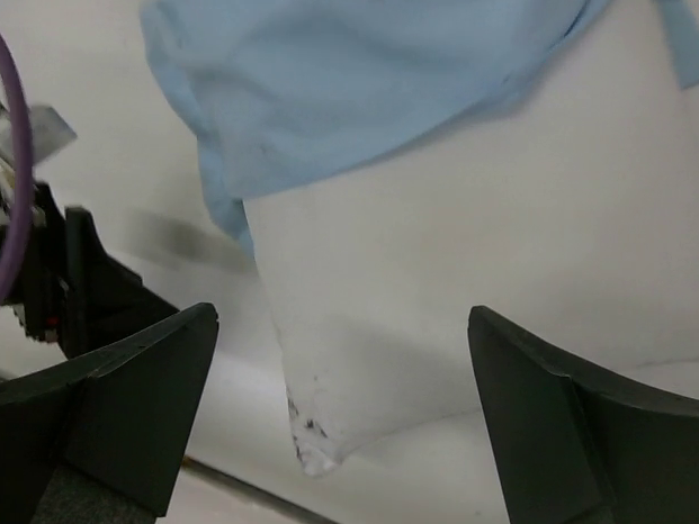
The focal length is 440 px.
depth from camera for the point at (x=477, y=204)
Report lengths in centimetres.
Approximately 26 cm.
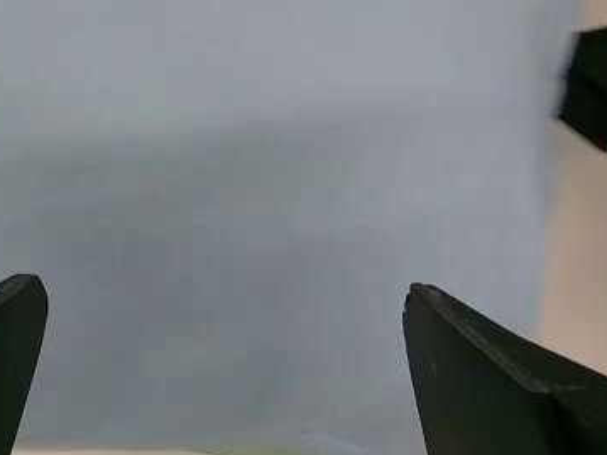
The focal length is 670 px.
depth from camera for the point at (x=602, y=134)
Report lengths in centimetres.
Approximately 34 cm.
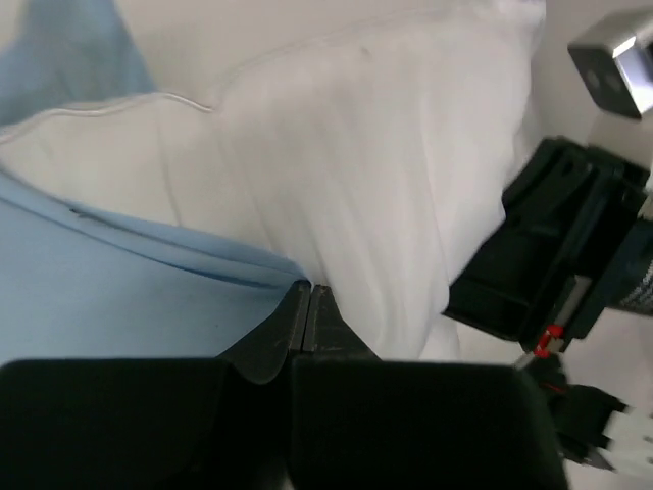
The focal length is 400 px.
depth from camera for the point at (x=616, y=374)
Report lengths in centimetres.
Approximately 70 cm.
